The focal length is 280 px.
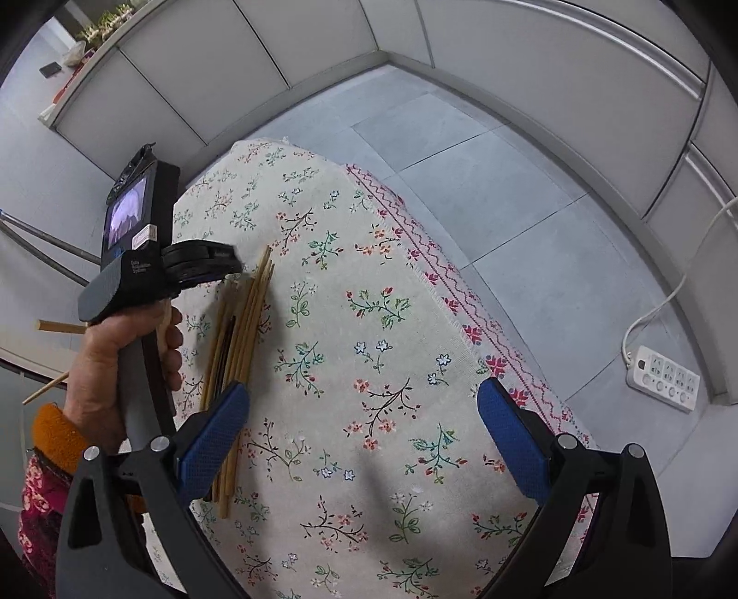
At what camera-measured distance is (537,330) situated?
412 mm

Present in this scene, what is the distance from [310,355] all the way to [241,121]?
1107 mm

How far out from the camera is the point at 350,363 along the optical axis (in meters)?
0.216

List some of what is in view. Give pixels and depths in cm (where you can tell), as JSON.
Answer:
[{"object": "cream floral-print tablecloth", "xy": [369, 323], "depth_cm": 22.1}, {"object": "grey tile floor", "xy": [531, 194], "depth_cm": 49.6}, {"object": "white power strip", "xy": [664, 378]}]

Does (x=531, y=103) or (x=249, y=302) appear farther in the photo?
(x=531, y=103)

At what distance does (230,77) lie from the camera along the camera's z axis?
70.1 centimetres

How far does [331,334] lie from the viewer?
0.754 ft

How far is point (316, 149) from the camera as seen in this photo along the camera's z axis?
0.764 m

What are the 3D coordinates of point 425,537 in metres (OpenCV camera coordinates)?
(0.045, 0.169, 0.149)

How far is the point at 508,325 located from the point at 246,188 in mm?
452

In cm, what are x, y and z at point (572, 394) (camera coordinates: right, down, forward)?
(34.1, 14.7, 35.5)

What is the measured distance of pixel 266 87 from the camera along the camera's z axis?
31.71 inches

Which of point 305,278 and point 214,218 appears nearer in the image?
point 305,278

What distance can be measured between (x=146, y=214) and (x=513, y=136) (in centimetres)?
77.2

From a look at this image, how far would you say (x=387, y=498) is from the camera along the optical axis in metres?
0.170

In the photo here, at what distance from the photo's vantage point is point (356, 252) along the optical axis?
247mm

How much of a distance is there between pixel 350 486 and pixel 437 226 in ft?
1.605

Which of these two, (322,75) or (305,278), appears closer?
(305,278)
